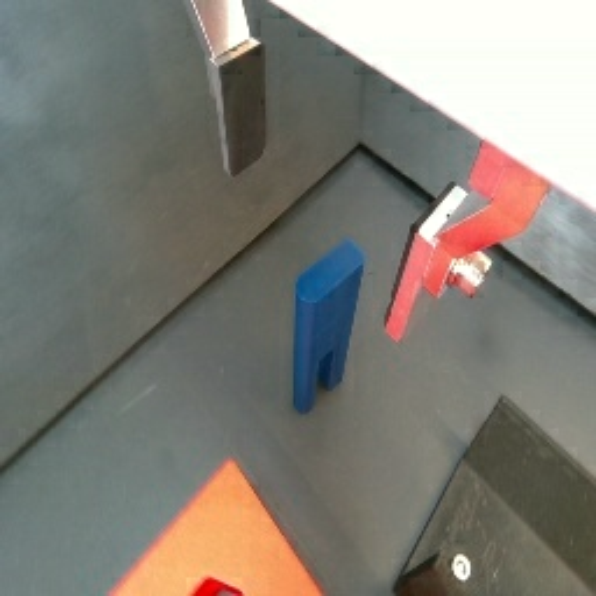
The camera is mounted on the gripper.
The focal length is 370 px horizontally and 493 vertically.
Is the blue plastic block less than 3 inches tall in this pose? No
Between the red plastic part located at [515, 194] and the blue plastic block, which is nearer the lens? The red plastic part
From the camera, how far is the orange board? About 6.9 inches
